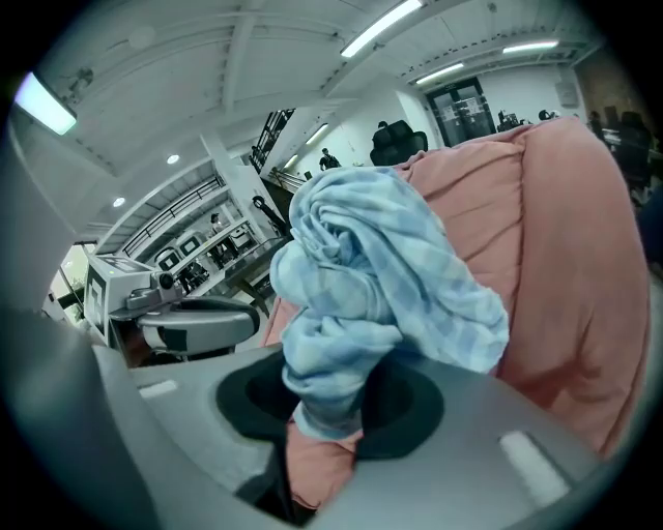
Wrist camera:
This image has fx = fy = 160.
Give me the direct distance from the surface at column 473, row 267 to the surface at column 289, row 171. (Unit: centimetres) Format: JSON
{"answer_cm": 663.3}
Estimate how far from the lens the surface at column 327, row 277 is. (Unit: centimetres) Format: JSON
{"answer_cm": 7.3}
Am I right that the surface at column 289, row 171 is closer to the camera than the surface at column 205, row 211, or not? Format: JSON
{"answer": false}
How far into the scene is the surface at column 349, row 324, counting from the camera in centimetres? Format: JSON
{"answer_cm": 6.7}
I'd like the distance from the camera to the surface at column 440, row 329. (Unit: centimetres) Format: JSON
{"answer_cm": 7.0}
Okay, the surface at column 361, row 267 versus the surface at column 473, row 267: which one's closer to the camera? Format: JSON
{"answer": "surface at column 361, row 267"}
Please give distance of the surface at column 327, row 277 from the surface at column 349, row 324. (Unit: centimetres) Format: JSON
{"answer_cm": 2.3}
